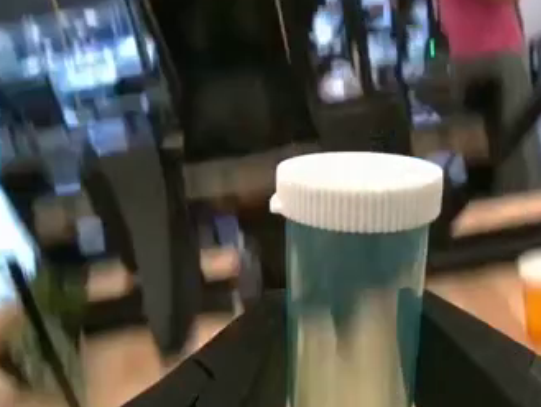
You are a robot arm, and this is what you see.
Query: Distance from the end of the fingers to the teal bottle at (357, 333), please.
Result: Roughly 2.5 centimeters
